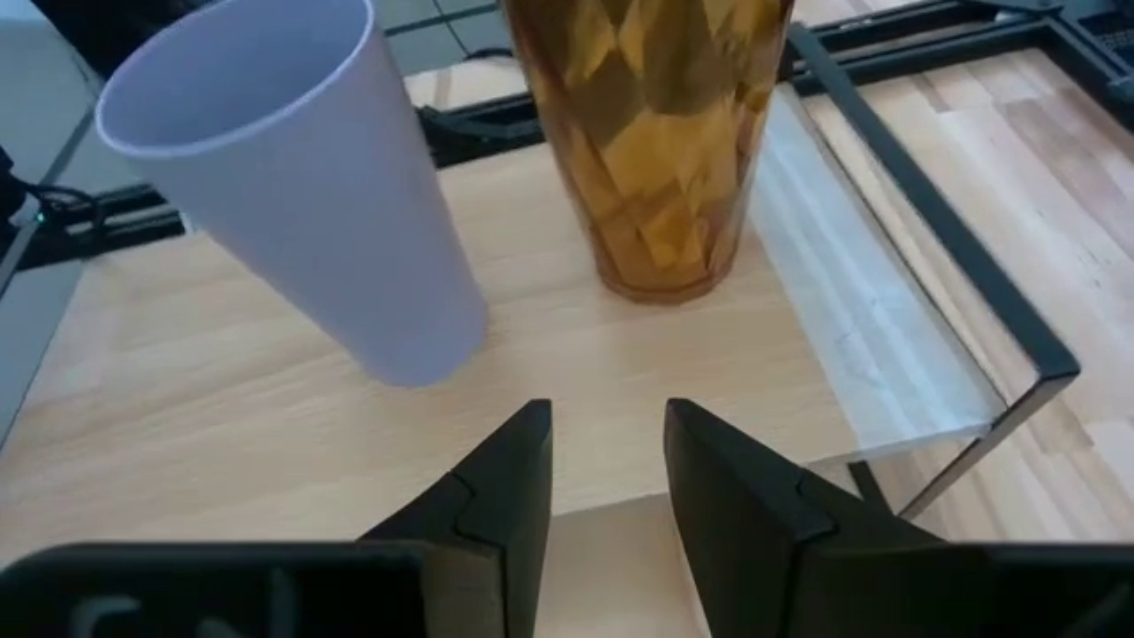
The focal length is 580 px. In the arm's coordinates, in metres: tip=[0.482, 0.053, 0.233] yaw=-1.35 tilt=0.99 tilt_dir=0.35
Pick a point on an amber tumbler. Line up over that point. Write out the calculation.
Amber tumbler: at (651, 70)
Spot straight below the gripper: (672, 619)
Error right in the image ≈ 0.016 m (measured in the arm's xy plane; from this camera angle, the point appears left of the landing spot)
Error up in the image ≈ 0.094 m
Image right, in the arm's axes = (cos(yaw), sin(yaw)) = (cos(-1.35), sin(-1.35)) = (0.219, -0.976)
Image up, in the arm's axes = (-sin(yaw), cos(yaw)) = (0.976, 0.219)
Move = error right × image right + error up × image up = 0.016 × (0.219, -0.976) + 0.094 × (0.976, 0.219) = (0.095, 0.005) m
Goal = tip + move = (0.482, 0.053) + (0.095, 0.005) = (0.577, 0.058) m
Distance to move = √(0.095² + 0.005²) = 0.095 m
Lined up before moving (within 0.02 m)? 0.095 ≥ 0.02, so no
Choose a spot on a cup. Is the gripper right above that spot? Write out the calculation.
Cup: at (289, 82)
Spot straight below the gripper: (672, 619)
Error right in the image ≈ -0.097 m
Error up in the image ≈ 0.120 m
Image right, in the arm's axes = (cos(yaw), sin(yaw)) = (cos(-1.35), sin(-1.35)) = (0.219, -0.976)
Image up, in the arm's axes = (-sin(yaw), cos(yaw)) = (0.976, 0.219)
Move = error right × image right + error up × image up = -0.097 × (0.219, -0.976) + 0.120 × (0.976, 0.219) = (0.096, 0.121) m
Goal = tip + move = (0.482, 0.053) + (0.096, 0.121) = (0.578, 0.174) m
Distance to move = √(0.096² + 0.121²) = 0.154 m
Lined up (within 0.02 m)? 0.154 ≥ 0.02, so no
